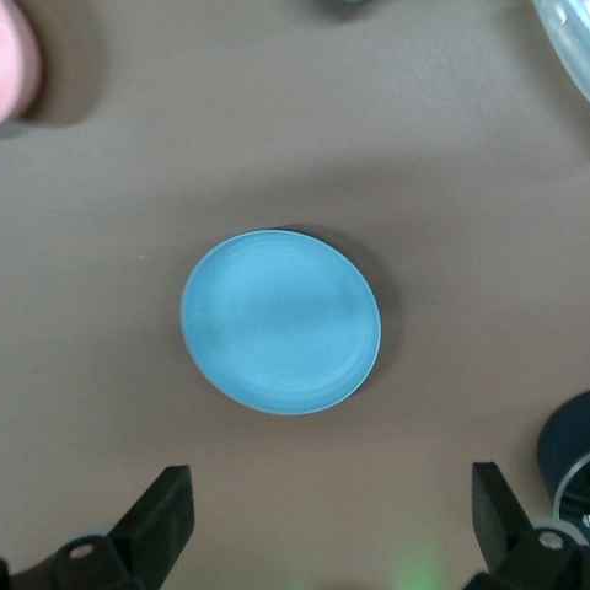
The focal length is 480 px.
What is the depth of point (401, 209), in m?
0.448
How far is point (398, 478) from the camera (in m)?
0.560
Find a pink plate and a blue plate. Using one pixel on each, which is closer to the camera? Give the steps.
Pink plate: at (3, 48), depth ≈ 40.9 cm
Blue plate: at (282, 326), depth ≈ 49.9 cm
Depths: 40.9 < 49.9
Closer: pink plate
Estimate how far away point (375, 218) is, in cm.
45.3
